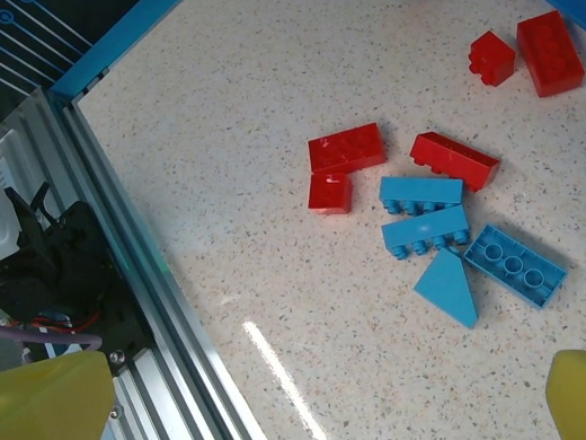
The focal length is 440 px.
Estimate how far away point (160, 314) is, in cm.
43.0
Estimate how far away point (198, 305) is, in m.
0.418
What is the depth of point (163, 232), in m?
0.456
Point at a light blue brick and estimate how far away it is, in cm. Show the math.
Pixel: (514, 265)
Opposite edges: (503, 284), (526, 248)
Span in the image = √((526 - 503)² + (284 - 248)²) = 43 px
Physical span ≈ 3.2 cm
Distance = focal length × physical span / span in the image = 440 × 3.2 / 43 = 32.7 cm
